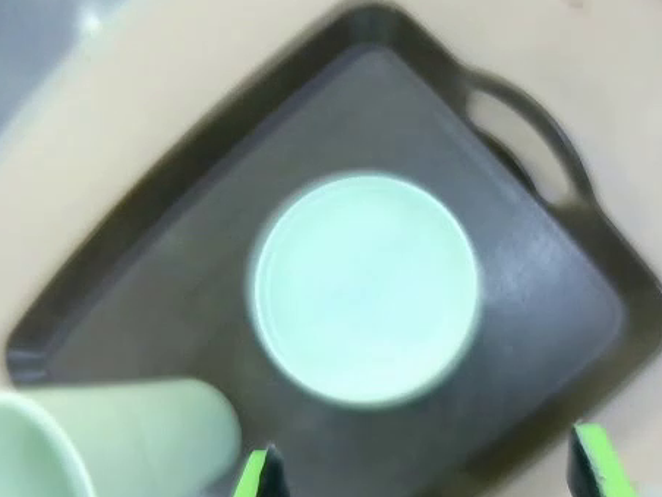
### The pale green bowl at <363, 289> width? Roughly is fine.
11 cm

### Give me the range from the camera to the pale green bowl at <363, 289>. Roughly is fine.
28 cm

